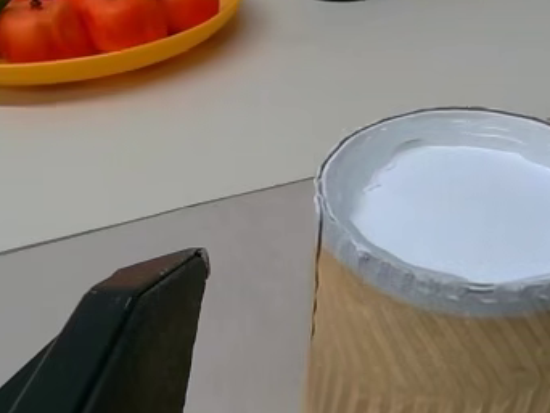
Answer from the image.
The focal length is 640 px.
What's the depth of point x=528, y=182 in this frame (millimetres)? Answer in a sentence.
That's 114 mm.
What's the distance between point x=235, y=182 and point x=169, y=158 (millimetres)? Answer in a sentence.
I'd say 37 mm.
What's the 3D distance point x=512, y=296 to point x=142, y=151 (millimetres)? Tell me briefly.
224 mm
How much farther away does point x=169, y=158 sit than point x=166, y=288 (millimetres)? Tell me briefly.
Around 199 mm, I think.
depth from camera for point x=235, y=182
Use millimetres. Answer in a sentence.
I'd say 265 mm.
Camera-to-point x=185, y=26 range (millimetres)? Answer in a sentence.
It's roughly 369 mm from the lens.
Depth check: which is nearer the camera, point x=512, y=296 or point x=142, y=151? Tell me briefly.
Point x=512, y=296, by the look of it.
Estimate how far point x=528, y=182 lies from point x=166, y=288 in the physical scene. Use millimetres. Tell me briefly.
Best guess: 69 mm.
